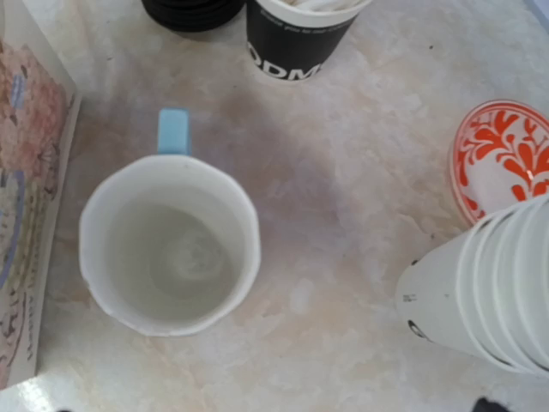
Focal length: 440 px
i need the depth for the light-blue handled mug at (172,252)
28.8 centimetres

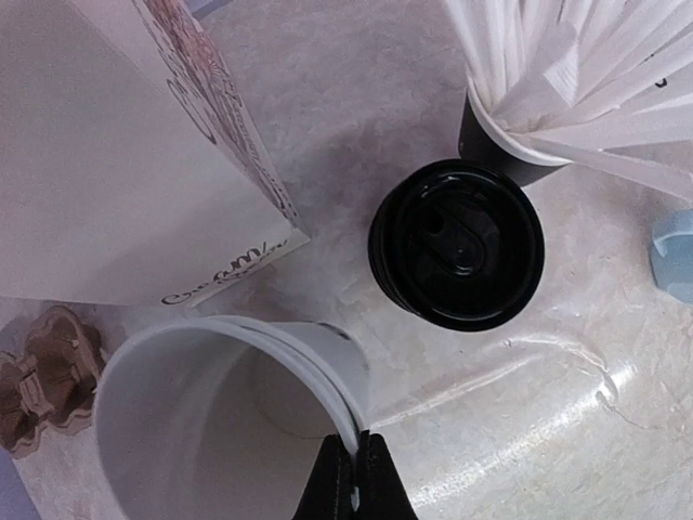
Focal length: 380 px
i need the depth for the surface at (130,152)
9.0 centimetres

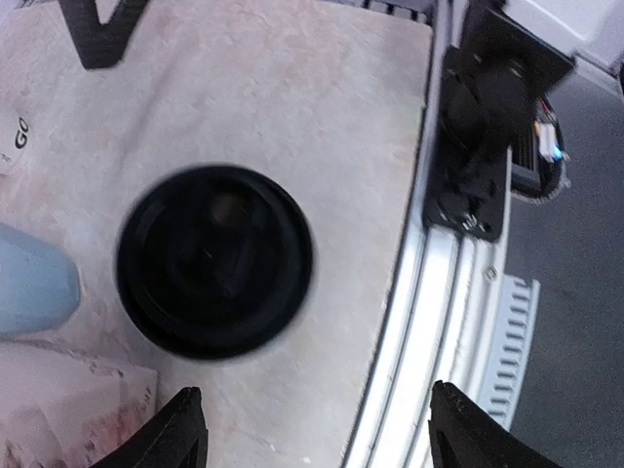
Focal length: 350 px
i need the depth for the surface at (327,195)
26.9 centimetres

